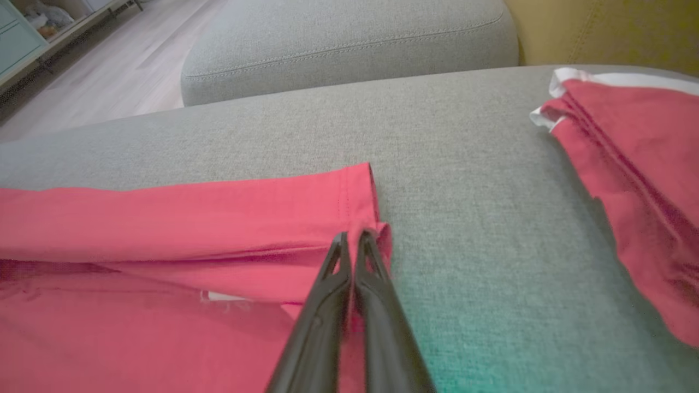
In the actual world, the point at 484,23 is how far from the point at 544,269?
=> 15.3 inches
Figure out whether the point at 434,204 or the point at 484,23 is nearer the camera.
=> the point at 434,204
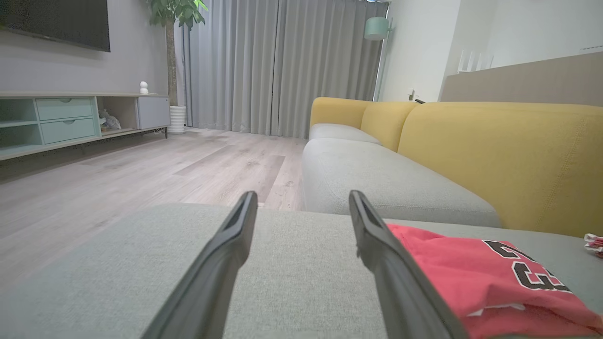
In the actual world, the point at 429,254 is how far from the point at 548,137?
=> 26.0 inches
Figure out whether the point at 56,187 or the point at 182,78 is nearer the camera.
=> the point at 56,187
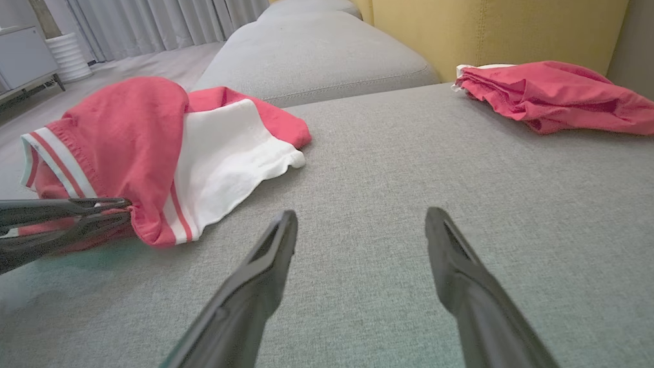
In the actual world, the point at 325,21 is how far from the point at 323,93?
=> 23.1 inches
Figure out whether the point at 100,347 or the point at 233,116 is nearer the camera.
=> the point at 100,347
